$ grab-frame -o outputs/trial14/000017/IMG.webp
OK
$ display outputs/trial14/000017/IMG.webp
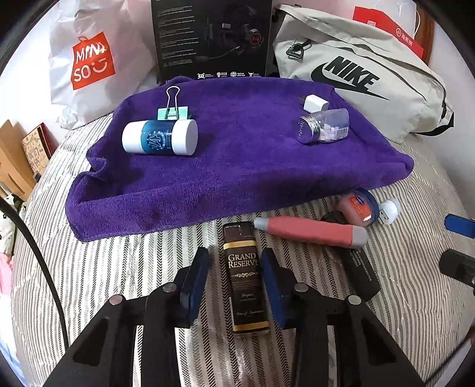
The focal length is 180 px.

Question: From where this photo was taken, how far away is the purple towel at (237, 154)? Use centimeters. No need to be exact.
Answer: 18

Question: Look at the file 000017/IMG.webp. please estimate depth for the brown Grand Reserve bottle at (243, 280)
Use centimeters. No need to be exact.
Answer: 11

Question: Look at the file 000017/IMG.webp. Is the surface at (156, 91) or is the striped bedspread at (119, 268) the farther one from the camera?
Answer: surface at (156, 91)

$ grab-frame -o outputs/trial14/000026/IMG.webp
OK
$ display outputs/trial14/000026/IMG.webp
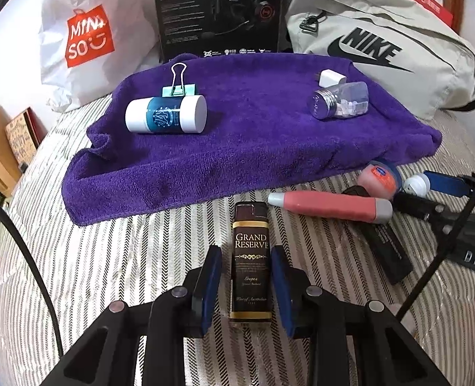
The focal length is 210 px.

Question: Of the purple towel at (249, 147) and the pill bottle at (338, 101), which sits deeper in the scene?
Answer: pill bottle

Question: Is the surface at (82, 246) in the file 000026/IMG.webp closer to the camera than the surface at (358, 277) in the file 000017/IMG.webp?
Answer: Nope

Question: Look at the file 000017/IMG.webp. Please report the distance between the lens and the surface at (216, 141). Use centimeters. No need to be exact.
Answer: 19

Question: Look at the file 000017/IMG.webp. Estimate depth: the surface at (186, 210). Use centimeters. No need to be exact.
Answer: 12

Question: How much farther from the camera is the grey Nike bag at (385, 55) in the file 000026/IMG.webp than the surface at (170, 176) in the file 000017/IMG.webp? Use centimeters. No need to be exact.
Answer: 5

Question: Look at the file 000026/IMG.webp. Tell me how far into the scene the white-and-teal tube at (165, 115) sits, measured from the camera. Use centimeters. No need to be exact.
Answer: 17

